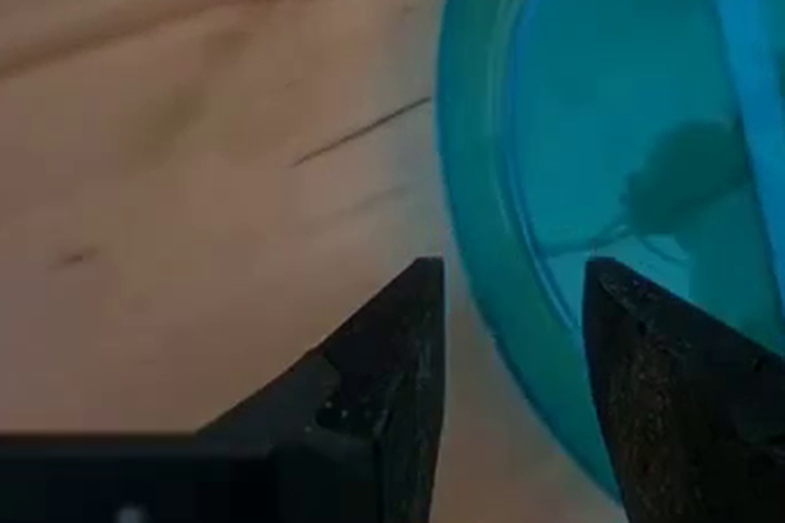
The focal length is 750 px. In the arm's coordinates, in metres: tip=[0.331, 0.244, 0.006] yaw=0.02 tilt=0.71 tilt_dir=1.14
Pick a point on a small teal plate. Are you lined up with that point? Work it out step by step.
Small teal plate: pixel (772, 113)
Going straight down, the gripper lands at: (479, 308)
Gap right in the picture ~ 0.067 m
Gap up in the picture ~ 0.044 m
Picture right, in the arm's axes = (cos(yaw), sin(yaw)) = (cos(0.02), sin(0.02)) = (1.000, 0.020)
Picture up, in the arm's axes = (-sin(yaw), cos(yaw)) = (-0.020, 1.000)
Move = gap right * picture right + gap up * picture up = 0.067 * (1.000, 0.020) + 0.044 * (-0.020, 1.000) = (0.066, 0.045) m
Target = tip + move = (0.331, 0.244) + (0.066, 0.045) = (0.397, 0.289) m
Length of the move = sqrt(0.066**2 + 0.045**2) = 0.080 m
Lined up (within 0.02 m)? 0.080 >= 0.02, so no
